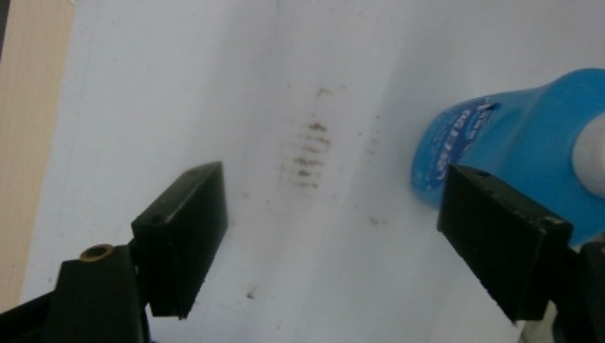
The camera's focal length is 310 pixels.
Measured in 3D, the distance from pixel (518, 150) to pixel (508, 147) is 0.008 m.
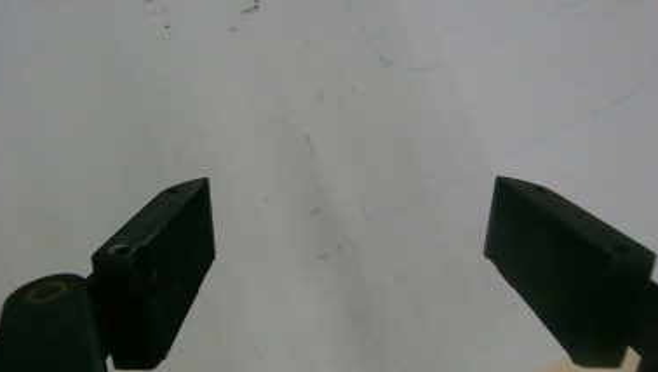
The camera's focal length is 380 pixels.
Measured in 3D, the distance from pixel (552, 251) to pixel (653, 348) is 0.021 m.
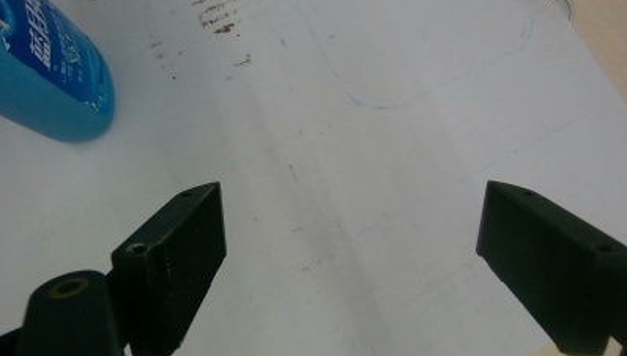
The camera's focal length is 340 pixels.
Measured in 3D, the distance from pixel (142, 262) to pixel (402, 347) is 0.208 m.
